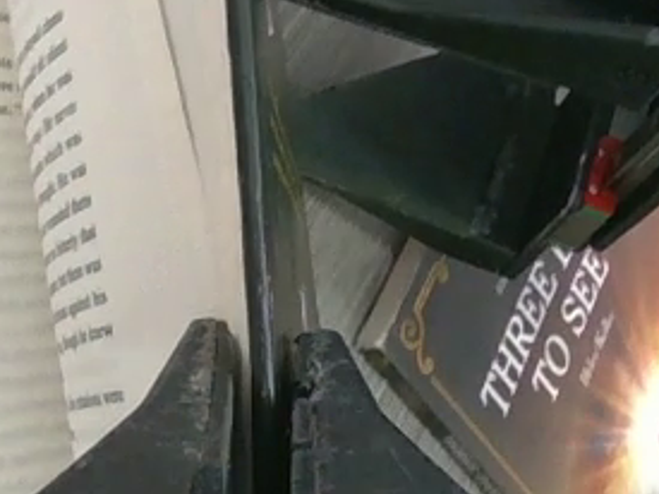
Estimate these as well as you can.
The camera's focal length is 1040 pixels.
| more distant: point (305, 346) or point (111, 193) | point (111, 193) |
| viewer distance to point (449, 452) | 31.3cm |
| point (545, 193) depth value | 26.6cm |
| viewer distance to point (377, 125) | 27.9cm |
